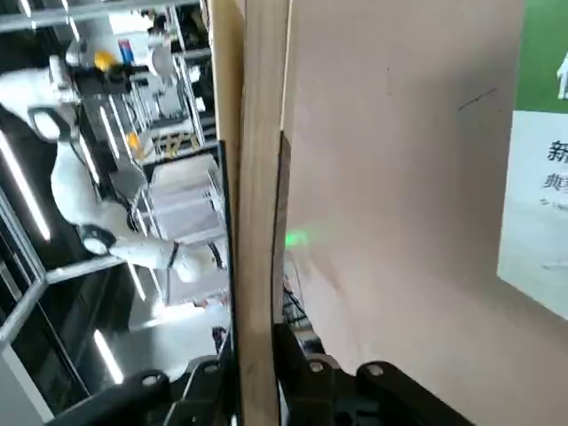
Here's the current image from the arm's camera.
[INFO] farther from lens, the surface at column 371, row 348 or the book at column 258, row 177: the surface at column 371, row 348
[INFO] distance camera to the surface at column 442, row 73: 32 cm
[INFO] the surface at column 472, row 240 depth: 34 cm
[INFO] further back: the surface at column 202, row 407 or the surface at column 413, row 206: the surface at column 413, row 206
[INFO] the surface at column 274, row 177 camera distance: 10 cm
